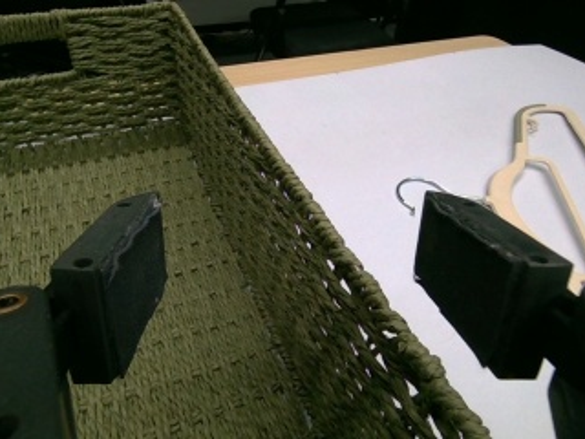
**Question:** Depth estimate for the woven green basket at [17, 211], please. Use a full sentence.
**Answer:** From the viewpoint of this photo, the woven green basket at [17, 211] is 29.3 centimetres away.

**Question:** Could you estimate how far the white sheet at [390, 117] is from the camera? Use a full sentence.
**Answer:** The white sheet at [390, 117] is at a depth of 46.2 centimetres.

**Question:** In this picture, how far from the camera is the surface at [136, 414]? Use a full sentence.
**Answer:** Seen from the camera, the surface at [136, 414] lies at a depth of 20.5 centimetres.

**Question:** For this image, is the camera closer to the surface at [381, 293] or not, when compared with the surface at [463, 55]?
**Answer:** yes

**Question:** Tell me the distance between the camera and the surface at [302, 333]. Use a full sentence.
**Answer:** The surface at [302, 333] lies at roughly 20.1 centimetres from the camera.

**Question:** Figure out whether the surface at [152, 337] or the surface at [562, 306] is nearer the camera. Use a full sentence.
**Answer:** Out of the surface at [562, 306] and the surface at [152, 337], closest to the camera is the surface at [562, 306].

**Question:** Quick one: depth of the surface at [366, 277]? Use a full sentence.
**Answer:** The surface at [366, 277] sits 14.3 centimetres from the camera.

